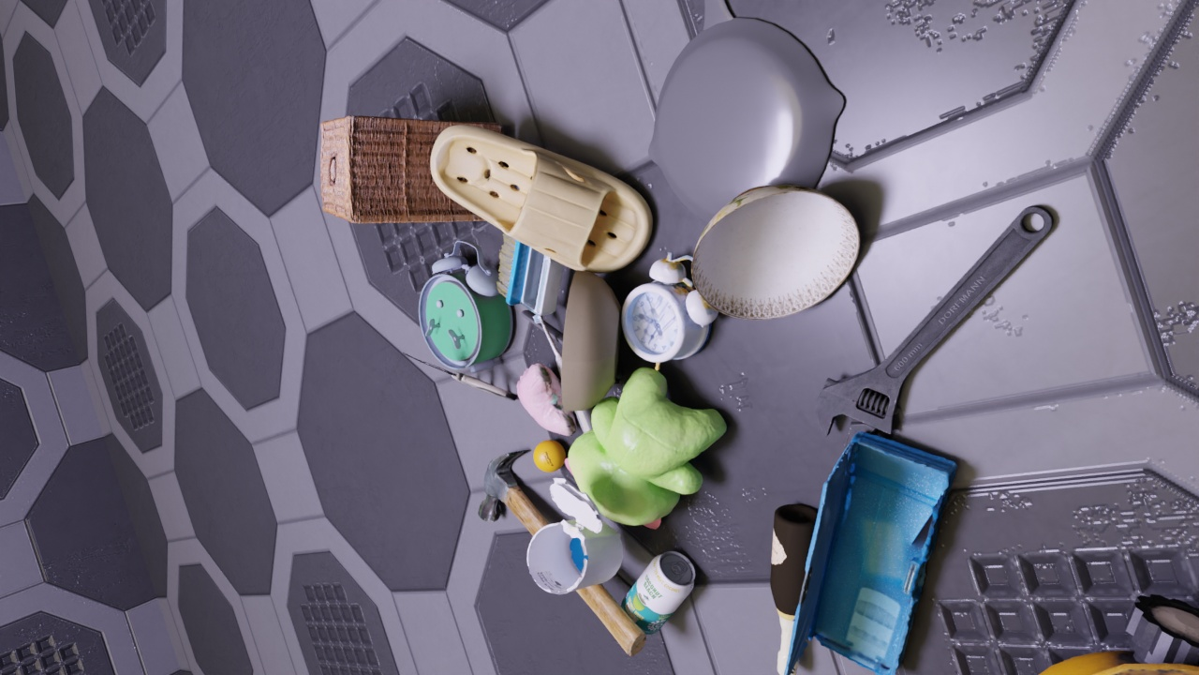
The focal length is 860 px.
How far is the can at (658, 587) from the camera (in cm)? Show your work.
Opposite edges: (688, 558), (634, 622)
Physical size parallel to the image plane: about 9.6 cm
Apparent size = sqrt((688 - 634)^2 + (622 - 558)^2) = 84 px
Distance from the camera = focal length * physical size / apparent size = 860 * 9.6 / 84 = 98.3 cm
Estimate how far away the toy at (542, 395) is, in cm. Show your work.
Opposite edges: (535, 363), (563, 436)
Physical size parallel to the image plane: about 9.5 cm
Apparent size = sqrt((563 - 535)^2 + (436 - 363)^2) = 78 px
Distance from the camera = focal length * physical size / apparent size = 860 * 9.5 / 78 = 104.7 cm
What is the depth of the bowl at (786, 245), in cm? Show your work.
Opposite edges: (693, 253), (858, 252)
Physical size parallel to the image plane: about 14.7 cm
Apparent size = sqrt((858 - 693)^2 + (253 - 252)^2) = 165 px
Distance from the camera = focal length * physical size / apparent size = 860 * 14.7 / 165 = 76.6 cm
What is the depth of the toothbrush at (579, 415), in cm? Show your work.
Opposite edges: (538, 315), (589, 431)
Physical size parallel to the image plane: about 15.0 cm
Apparent size = sqrt((589 - 538)^2 + (431 - 315)^2) = 127 px
Distance from the camera = focal length * physical size / apparent size = 860 * 15.0 / 127 = 101.6 cm
